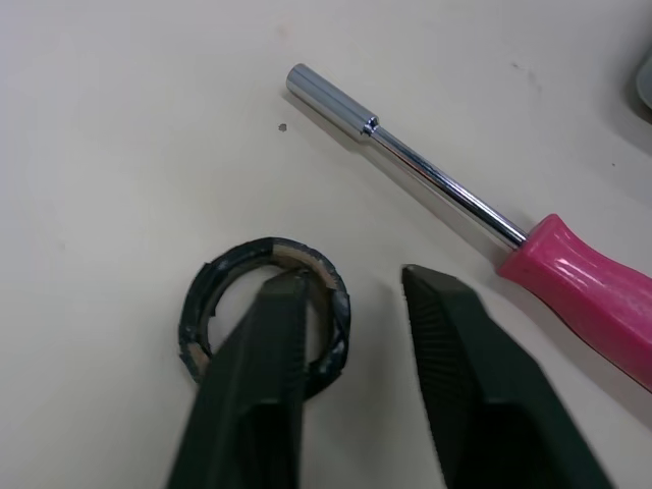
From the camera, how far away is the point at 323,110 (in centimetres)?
13.4

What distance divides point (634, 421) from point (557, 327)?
0.093 ft

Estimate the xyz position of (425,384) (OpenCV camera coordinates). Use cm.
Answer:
(2.1, 2.9, 8.4)

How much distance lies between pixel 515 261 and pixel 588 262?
0.018 meters

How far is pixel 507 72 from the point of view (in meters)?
0.147

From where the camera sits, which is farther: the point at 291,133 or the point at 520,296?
the point at 291,133

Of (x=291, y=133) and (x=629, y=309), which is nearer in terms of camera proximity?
(x=629, y=309)

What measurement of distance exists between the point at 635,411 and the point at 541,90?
108 mm

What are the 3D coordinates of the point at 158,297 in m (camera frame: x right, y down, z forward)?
(-0.047, 0.014, 0.115)

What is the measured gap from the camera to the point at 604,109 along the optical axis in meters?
0.138

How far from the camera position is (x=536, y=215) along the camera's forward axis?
125 millimetres

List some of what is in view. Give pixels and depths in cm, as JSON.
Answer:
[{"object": "black tape roll", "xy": [217, 293], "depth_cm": 10.9}]

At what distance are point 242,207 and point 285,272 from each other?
0.097ft

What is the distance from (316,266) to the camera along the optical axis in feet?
0.353

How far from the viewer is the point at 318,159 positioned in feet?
0.440

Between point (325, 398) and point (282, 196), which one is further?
point (282, 196)

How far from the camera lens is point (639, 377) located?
9.7cm

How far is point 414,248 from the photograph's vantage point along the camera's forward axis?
0.398 ft
